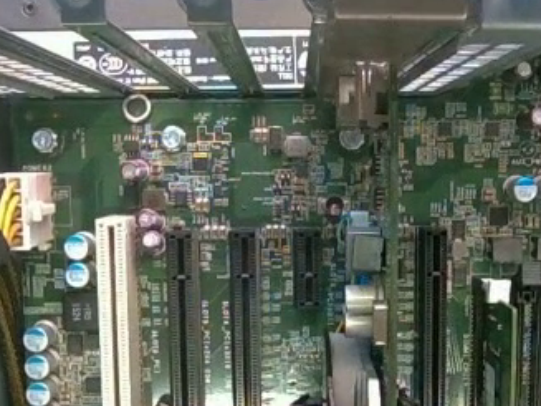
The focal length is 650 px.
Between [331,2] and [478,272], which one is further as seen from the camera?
[478,272]

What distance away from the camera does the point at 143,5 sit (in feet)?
0.357

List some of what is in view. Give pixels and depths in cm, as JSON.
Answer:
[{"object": "thin dark gpu card", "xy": [354, 396], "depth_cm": 14.4}, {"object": "grey metal bracket", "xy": [363, 4], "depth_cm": 10.6}, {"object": "green motherboard", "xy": [272, 178], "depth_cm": 21.6}]

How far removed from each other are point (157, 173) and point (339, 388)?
0.334ft

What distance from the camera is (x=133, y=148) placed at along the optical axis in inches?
8.53

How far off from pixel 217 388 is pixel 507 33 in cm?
15.4

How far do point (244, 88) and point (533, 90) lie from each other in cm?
9.5

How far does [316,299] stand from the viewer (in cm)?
21.3

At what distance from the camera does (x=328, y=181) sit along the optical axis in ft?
0.705

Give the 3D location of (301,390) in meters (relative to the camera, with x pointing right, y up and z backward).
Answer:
(0.011, -0.063, -0.219)

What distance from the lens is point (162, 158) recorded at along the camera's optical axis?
217 millimetres

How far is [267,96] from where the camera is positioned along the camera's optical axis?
0.214 metres

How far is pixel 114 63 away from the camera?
163 mm

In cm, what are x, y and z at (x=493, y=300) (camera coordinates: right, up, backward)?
(6.9, -3.0, -19.6)

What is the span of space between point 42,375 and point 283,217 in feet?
0.305

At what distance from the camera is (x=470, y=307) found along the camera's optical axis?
21.4cm

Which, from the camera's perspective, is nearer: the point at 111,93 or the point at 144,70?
the point at 144,70

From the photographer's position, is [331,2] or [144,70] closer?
[331,2]
